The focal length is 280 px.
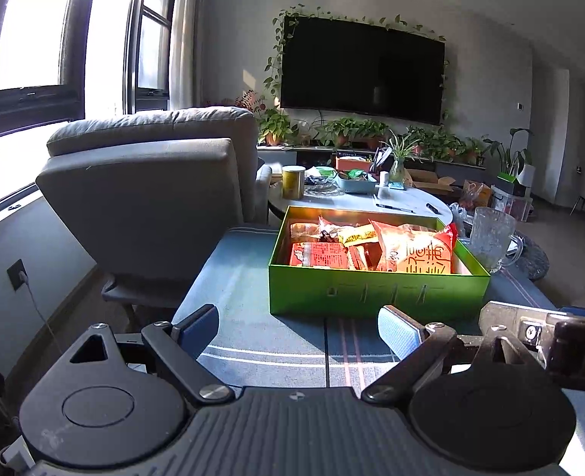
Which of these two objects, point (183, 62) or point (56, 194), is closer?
point (56, 194)

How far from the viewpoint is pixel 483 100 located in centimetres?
217.8

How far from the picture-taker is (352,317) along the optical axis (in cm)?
30.6

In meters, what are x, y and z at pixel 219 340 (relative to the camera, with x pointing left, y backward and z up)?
(0.074, -0.271, -0.104)

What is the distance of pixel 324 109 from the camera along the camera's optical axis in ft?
7.45

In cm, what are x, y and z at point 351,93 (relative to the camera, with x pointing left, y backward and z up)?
(-50.2, -218.2, 123.8)

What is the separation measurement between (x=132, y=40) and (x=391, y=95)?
2.08 m

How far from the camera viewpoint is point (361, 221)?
45.4cm

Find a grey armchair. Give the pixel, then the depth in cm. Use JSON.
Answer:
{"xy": [152, 193], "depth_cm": 53.3}

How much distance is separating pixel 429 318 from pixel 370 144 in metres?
2.23

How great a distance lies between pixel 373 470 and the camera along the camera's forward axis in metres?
0.04

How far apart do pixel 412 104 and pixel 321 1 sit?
1.24m

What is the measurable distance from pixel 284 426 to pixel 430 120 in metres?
2.81

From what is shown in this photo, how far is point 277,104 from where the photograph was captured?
7.354 ft

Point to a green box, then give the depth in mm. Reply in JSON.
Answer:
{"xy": [377, 294], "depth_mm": 289}

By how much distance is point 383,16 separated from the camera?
6.145 feet

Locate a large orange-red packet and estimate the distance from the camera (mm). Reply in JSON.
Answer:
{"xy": [419, 252], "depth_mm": 295}

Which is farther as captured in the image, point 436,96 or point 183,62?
point 436,96

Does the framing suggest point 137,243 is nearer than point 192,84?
Yes

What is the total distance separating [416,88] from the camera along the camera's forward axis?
2.14m

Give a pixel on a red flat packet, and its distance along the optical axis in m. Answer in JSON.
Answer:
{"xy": [320, 256], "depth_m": 0.333}
